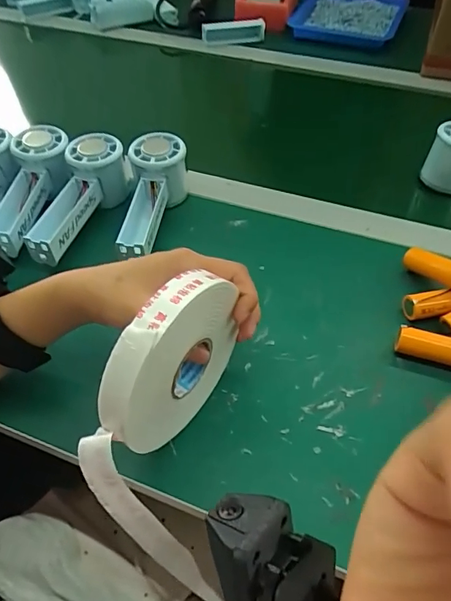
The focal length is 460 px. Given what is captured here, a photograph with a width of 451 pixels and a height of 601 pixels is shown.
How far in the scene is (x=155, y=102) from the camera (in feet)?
3.046

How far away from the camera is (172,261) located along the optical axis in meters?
0.304

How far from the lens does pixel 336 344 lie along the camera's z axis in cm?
38.0

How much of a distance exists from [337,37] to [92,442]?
75.8cm

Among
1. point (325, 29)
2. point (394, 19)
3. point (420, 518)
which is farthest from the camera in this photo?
point (394, 19)

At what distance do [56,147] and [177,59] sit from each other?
18.38 inches

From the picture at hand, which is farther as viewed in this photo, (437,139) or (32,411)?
(437,139)

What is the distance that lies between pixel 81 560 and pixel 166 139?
412 millimetres

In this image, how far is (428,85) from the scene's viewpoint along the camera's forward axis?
704 mm

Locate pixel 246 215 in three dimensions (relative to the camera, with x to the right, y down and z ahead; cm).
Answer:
(2.3, -9.1, 49.0)

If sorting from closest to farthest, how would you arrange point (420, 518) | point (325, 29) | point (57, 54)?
point (420, 518) < point (325, 29) < point (57, 54)

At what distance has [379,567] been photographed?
0.102 m

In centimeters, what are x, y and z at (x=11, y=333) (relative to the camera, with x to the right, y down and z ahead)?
(-14.8, 2.3, 31.8)

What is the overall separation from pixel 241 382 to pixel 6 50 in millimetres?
1209

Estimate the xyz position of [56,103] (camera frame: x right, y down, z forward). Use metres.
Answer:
(-0.417, -0.486, 1.127)

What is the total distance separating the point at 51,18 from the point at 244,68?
419 millimetres

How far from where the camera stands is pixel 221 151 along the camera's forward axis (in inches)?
40.37

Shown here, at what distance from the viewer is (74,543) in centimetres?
42.4

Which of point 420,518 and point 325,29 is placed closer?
point 420,518

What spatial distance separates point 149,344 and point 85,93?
97.8cm

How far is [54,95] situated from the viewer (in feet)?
3.642

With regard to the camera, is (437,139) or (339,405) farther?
(437,139)

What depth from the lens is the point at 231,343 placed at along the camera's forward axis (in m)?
0.332
